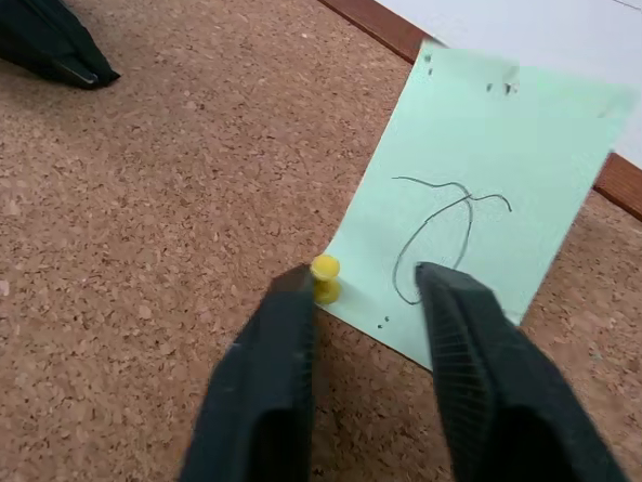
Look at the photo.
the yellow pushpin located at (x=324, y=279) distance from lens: 4 inches
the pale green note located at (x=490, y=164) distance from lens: 4 inches
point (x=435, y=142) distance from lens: 4 inches
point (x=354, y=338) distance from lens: 4 inches
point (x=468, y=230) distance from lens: 4 inches
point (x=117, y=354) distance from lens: 4 inches
